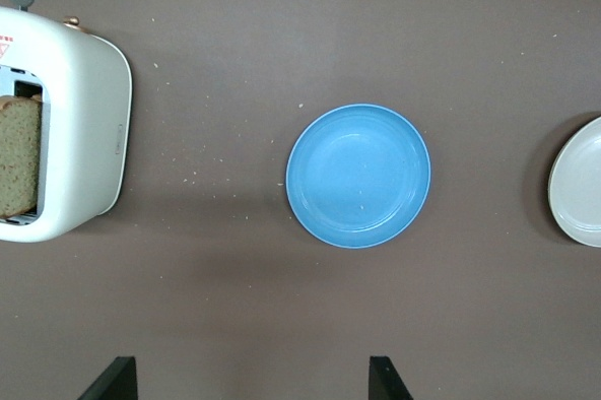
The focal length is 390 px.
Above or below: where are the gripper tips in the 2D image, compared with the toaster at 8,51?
Below
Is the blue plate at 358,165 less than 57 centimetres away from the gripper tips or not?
Yes
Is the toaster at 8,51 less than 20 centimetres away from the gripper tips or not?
No
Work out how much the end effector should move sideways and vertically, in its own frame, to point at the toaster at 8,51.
23.6 centimetres to the left, 19.4 centimetres up
